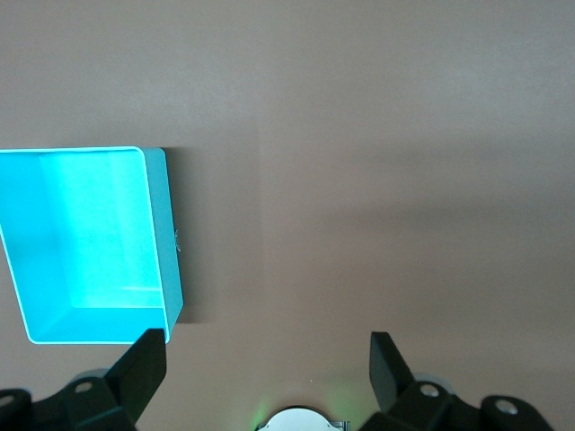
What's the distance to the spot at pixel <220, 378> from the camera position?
Maybe 70.6 centimetres.
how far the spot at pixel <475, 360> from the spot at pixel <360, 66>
Just about 58.8 centimetres.
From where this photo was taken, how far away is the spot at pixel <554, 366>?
67.3 centimetres, roughly.
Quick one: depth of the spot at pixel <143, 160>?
Roughly 49.3 centimetres.
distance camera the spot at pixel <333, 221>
It's roughly 60.8 centimetres from the lens.
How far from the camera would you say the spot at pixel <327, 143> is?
Close to 57.2 centimetres.
